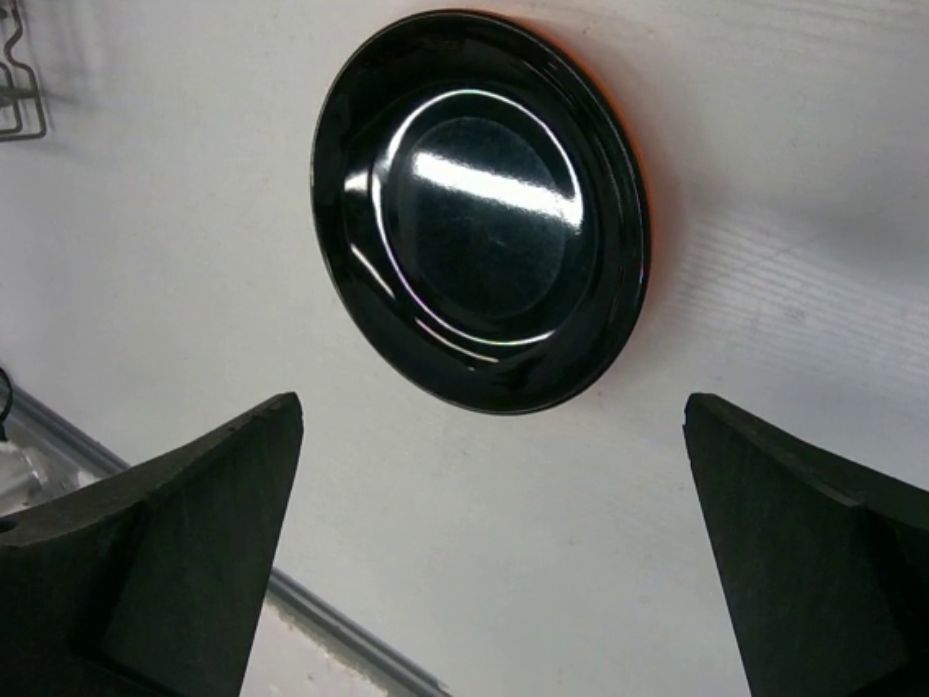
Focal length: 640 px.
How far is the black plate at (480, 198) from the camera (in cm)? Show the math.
Actual size ~ 14.6 cm
Opposite edges: (394, 25), (567, 397)
Size in the image = sqrt((567 - 394)**2 + (397 - 25)**2) = 410 px
Distance = focal length * actual size / size in the image = 640 * 14.6 / 410 = 22.8 cm
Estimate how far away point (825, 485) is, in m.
0.089
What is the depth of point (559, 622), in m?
0.311
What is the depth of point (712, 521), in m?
0.131
